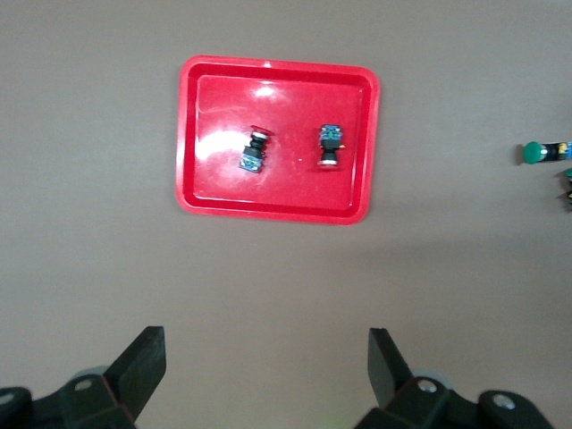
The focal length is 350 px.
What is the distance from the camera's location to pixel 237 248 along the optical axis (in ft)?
2.10

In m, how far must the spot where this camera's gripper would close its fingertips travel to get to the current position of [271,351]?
0.54

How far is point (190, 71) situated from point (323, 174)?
11.23 inches

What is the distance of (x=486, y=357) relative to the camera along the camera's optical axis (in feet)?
2.19

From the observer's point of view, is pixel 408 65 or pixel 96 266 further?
pixel 96 266

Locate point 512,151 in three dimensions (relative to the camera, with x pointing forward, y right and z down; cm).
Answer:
(61.7, 40.2, -12.0)

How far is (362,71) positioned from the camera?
22.37 inches

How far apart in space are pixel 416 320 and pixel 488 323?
5.48 inches

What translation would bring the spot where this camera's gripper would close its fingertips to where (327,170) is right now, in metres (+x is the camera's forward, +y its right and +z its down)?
(0.455, 0.080, -0.148)

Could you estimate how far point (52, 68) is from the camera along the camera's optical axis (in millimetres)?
596

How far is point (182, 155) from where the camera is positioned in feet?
1.94

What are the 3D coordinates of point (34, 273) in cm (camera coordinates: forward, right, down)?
(64.4, -47.8, 10.4)

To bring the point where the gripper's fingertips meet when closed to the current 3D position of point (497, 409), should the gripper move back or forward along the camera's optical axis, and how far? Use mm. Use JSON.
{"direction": "back", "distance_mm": 72}

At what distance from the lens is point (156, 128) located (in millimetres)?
610

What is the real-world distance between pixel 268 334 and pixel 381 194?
13.31 inches

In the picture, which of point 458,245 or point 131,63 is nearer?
point 131,63

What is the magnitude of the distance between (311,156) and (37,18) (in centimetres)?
52.2

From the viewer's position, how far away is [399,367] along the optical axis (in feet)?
0.38

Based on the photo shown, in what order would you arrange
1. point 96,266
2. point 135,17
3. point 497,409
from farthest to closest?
1. point 96,266
2. point 135,17
3. point 497,409

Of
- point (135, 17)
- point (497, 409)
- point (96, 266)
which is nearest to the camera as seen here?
point (497, 409)

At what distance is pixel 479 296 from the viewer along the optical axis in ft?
2.14

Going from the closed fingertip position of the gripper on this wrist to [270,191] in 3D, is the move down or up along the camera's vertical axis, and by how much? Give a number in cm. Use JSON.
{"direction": "up", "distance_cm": 11.0}

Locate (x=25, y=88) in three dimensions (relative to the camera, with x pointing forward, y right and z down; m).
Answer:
(0.600, -0.460, -0.228)

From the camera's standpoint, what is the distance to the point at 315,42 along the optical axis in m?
0.59

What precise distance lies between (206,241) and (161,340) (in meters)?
0.50

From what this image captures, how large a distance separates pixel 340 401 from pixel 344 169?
1.491 feet

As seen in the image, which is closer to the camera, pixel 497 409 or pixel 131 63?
pixel 497 409
